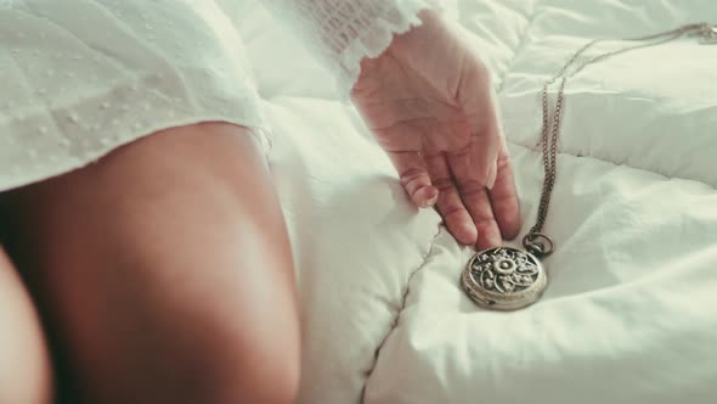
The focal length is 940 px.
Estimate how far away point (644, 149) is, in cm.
54.6
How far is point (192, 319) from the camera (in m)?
0.409
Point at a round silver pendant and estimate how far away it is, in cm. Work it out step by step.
Position in the image: (504, 279)
Opposite edges: (461, 278), (547, 279)
Size in pixels = √((547 − 461)² + (279 − 278)²) = 86 px
Actual size ≈ 4.6 cm
Distance from the camera = focal length × actual size ÷ size in pixels = 940 × 4.6 ÷ 86 = 50.3 cm
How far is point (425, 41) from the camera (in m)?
0.536
